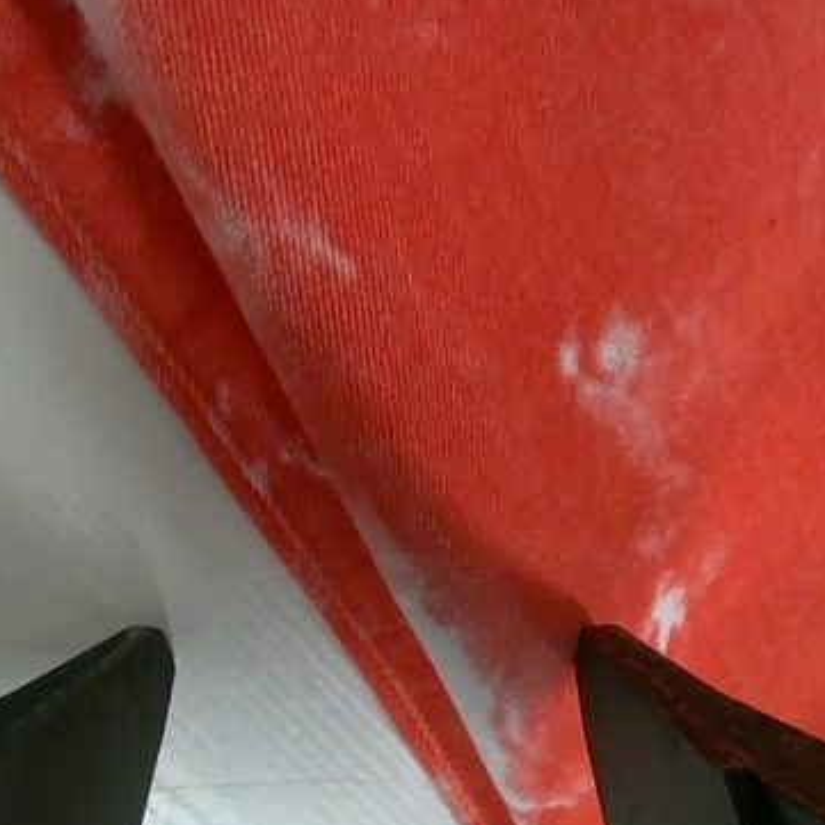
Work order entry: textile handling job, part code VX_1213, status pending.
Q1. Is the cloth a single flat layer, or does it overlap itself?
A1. It looks folded or overlapped, with one layer lying over another near the stitched edge.

Q2. how far left-right is the point near (693, 325) relative to the hand
Answer in centimeters. No need to be exact.
A2. 6 centimeters to the right

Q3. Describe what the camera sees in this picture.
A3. Red fabric with pale, whitish patches fills most of the view, with a stitched edge running diagonally across it. A pale grey-white surface shows at the lower left. Two dark gripper fingers reach in from the bottom corners.

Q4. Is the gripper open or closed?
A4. The gripper is open, with a wide gap between its fingers.

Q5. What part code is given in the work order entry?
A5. VX_1213

